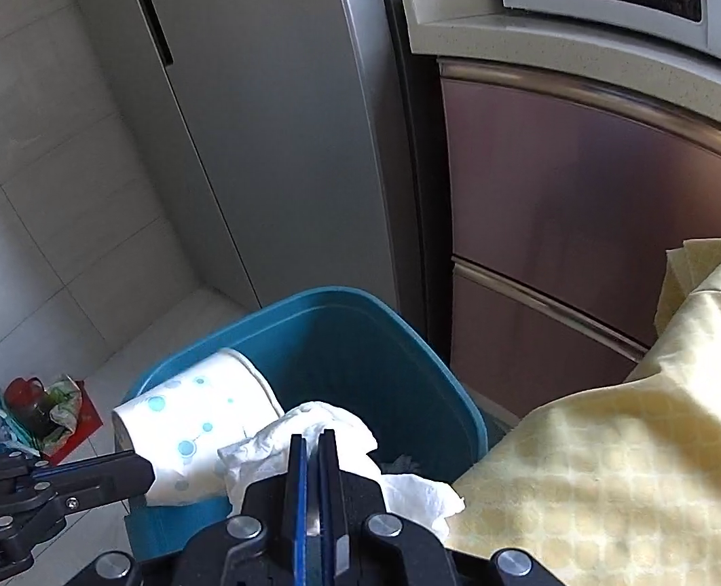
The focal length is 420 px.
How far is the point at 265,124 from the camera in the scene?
0.638 meters

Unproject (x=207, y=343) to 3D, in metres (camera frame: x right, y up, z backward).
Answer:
(-0.109, -0.035, -0.282)

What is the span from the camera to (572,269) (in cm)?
52.6

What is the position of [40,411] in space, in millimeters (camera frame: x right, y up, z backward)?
(-999, -346, -986)

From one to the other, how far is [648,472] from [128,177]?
4.457 feet

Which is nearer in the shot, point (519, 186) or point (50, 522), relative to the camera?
point (50, 522)

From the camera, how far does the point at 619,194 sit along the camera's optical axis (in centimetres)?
41.2

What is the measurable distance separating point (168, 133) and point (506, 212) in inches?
30.82

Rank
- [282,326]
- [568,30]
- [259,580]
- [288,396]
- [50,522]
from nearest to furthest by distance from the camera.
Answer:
1. [259,580]
2. [50,522]
3. [282,326]
4. [288,396]
5. [568,30]

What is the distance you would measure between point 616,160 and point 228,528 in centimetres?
49.4

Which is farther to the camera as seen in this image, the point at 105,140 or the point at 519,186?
the point at 105,140

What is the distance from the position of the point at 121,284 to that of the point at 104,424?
0.468 metres

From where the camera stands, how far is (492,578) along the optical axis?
61 mm

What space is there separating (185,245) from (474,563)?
4.659 ft

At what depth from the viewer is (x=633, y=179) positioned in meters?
0.388

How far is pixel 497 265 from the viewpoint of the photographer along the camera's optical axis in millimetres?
626

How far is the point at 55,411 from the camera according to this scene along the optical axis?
101.3 cm

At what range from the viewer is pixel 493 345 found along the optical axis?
0.728 m

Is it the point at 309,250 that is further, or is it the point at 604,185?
the point at 309,250

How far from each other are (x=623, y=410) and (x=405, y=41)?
51.1 cm

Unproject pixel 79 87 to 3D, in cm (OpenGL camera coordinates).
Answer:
(-76.1, 62.2, -88.1)

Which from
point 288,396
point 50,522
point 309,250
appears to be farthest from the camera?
point 309,250

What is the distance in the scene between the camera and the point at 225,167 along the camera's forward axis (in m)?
0.814
